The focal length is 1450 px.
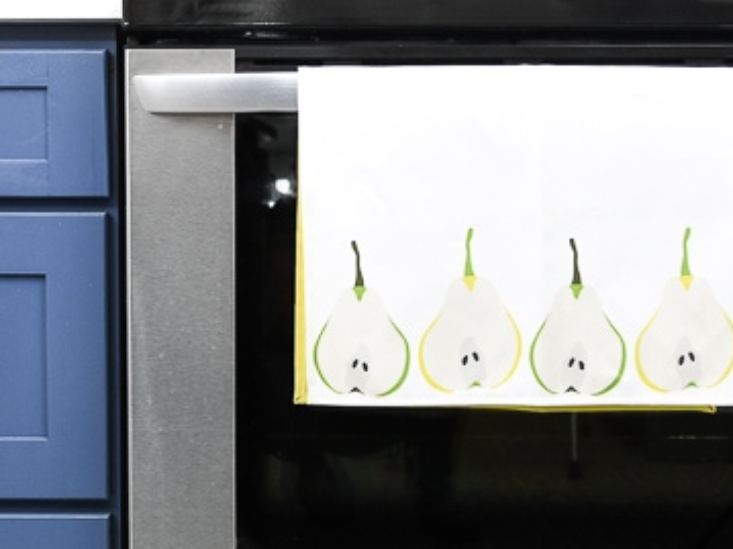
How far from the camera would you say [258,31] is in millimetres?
1197

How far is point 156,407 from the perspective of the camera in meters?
1.20

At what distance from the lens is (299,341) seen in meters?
1.15

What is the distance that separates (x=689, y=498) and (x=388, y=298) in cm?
31

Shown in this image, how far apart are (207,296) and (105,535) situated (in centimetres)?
24

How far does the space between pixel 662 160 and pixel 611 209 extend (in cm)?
6

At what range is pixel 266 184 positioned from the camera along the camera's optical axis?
1195mm

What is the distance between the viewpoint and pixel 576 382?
3.78 feet

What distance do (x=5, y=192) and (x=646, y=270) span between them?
1.76 feet

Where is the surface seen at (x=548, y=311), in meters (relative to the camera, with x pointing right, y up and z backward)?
(0.14, -0.03, -1.15)

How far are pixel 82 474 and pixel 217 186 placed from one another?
0.28 m

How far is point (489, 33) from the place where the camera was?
121 centimetres

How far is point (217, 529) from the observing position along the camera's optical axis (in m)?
1.21

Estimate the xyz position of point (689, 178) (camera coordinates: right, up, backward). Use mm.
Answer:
(253, 75, -1151)

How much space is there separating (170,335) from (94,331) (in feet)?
0.26

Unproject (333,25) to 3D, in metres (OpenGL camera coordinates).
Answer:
(-0.03, 0.20, -1.20)

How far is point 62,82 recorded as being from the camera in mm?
1223

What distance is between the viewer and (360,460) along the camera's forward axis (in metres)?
1.21
